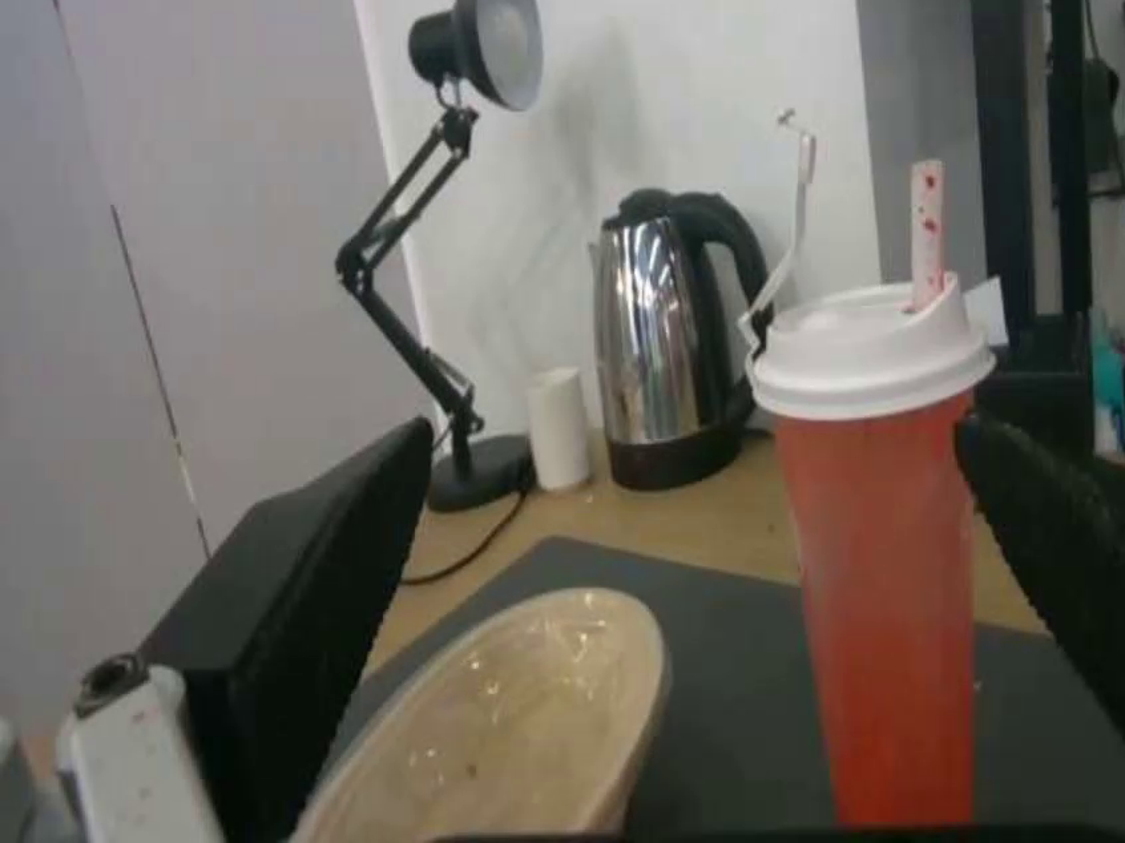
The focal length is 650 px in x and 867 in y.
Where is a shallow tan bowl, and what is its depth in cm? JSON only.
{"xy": [520, 731], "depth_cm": 36.5}
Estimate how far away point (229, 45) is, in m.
1.016
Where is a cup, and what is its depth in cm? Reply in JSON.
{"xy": [556, 399], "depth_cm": 73.0}
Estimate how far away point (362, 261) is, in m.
0.839
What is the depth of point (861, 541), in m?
0.235
